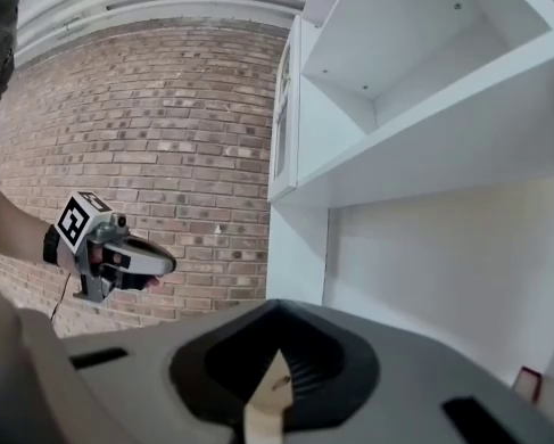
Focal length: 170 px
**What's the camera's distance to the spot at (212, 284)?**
72.2 cm

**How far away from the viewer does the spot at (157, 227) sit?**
66.7 cm

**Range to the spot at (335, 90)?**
38.2 cm

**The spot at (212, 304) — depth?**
72.1 cm

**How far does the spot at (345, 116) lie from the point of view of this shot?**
38.7 cm

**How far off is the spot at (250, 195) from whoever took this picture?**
75.8 cm

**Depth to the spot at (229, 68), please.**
71.4 cm

